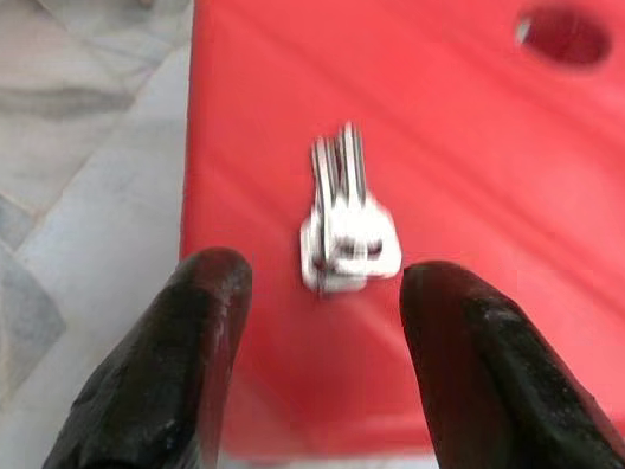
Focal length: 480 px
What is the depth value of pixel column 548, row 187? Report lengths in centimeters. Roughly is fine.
16cm.

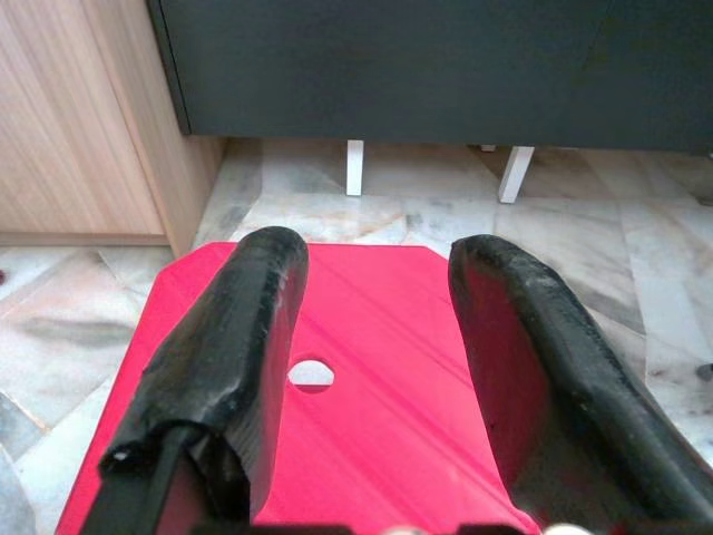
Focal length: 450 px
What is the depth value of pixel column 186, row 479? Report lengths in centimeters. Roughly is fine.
6cm.

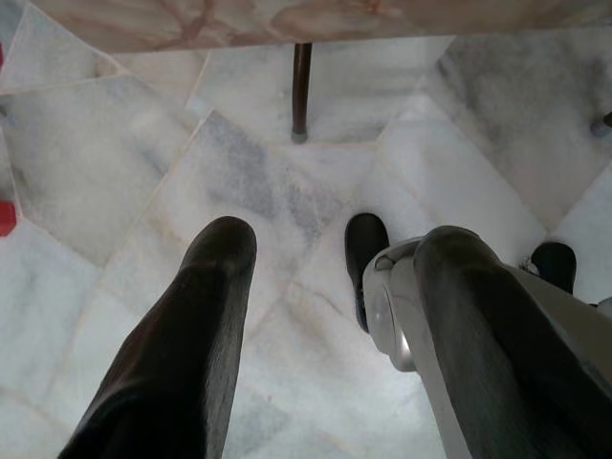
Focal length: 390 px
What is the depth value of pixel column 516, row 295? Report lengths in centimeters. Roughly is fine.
7cm.

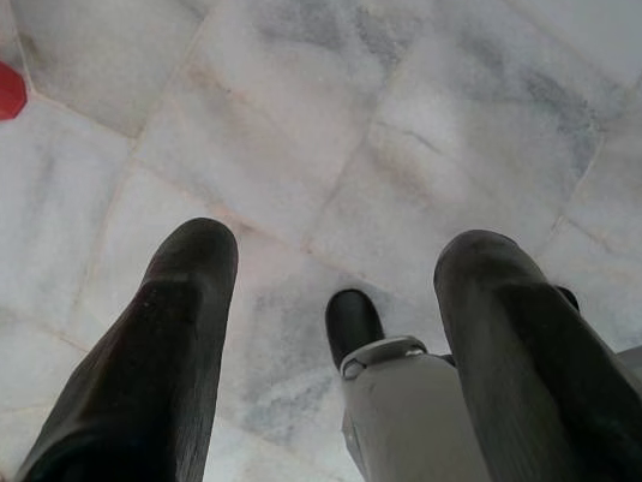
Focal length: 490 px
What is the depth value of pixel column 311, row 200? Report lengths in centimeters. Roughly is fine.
65cm.

